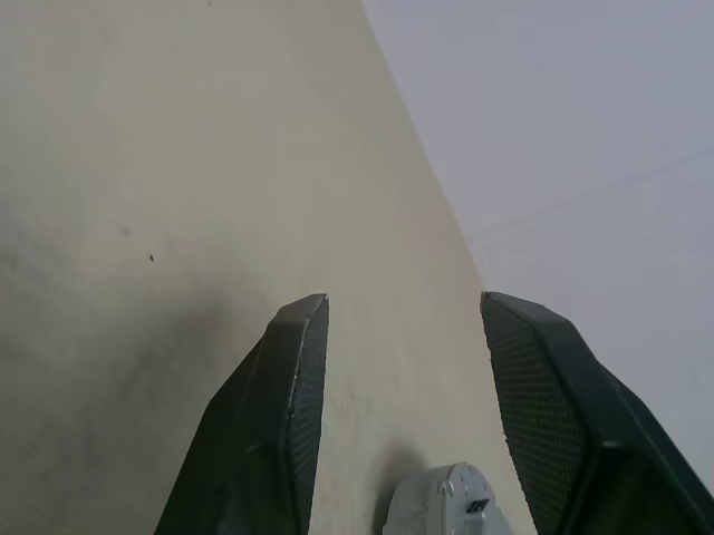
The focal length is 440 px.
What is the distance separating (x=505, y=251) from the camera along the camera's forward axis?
0.672m

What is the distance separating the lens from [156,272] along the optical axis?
0.111 metres

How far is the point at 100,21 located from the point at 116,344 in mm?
97

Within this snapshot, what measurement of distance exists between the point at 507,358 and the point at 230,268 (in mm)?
87

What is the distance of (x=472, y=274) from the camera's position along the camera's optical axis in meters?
0.648

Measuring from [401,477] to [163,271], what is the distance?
0.149m

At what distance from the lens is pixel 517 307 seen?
0.085 m

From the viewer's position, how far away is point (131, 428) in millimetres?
89

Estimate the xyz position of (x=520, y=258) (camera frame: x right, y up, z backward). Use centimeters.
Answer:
(25.0, 1.7, -67.2)

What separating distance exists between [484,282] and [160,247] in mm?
639

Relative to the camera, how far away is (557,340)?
2.83 inches

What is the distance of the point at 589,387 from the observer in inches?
2.52

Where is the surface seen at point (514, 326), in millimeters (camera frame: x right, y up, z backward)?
(29, -11, -82)

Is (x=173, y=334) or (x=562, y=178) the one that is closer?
(x=173, y=334)

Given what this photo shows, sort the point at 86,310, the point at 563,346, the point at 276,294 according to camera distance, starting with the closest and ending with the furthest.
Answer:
1. the point at 563,346
2. the point at 86,310
3. the point at 276,294

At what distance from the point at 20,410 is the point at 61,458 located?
0.036ft

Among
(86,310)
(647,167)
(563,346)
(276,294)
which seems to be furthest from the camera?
(647,167)

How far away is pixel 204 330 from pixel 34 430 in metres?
0.046

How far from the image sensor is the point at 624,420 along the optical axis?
61 mm

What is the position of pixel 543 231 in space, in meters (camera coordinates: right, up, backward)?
(0.277, 0.057, -0.650)

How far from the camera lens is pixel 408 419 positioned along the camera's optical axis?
0.230m

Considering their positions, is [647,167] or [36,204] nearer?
[36,204]

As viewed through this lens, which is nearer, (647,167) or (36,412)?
(36,412)
